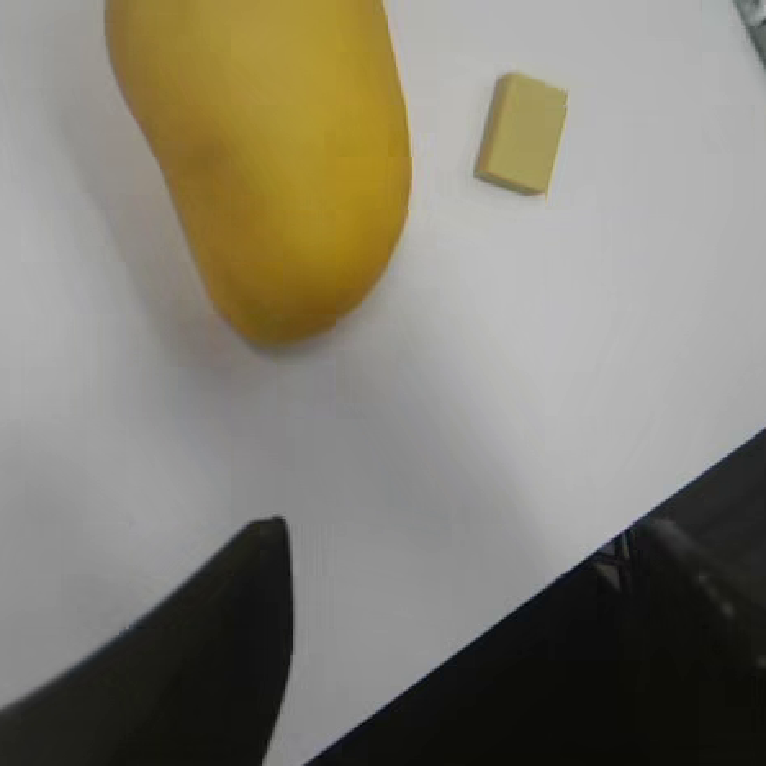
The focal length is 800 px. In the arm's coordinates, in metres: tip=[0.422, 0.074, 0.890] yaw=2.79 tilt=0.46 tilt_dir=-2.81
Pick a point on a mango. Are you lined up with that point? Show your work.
Mango: at (264, 164)
Going straight down, the gripper lands at: (302, 443)
Offset right in the picture ≈ -0.017 m
Offset up in the picture ≈ 0.070 m
Picture right, in the arm's axes = (cos(yaw), sin(yaw)) = (cos(2.79), sin(2.79)) = (-0.939, 0.344)
Picture up, in the arm's axes = (-sin(yaw), cos(yaw)) = (-0.344, -0.939)
Move = offset right × picture right + offset up × picture up = -0.017 × (-0.939, 0.344) + 0.070 × (-0.344, -0.939) = (-0.008, -0.072) m
Goal = tip + move = (0.422, 0.074) + (-0.008, -0.072) = (0.414, 0.002) m
Length of the move = √((-0.008)² + (-0.072)²) = 0.072 m
Lined up (within 0.02 m)? 0.072 ≥ 0.02, so no
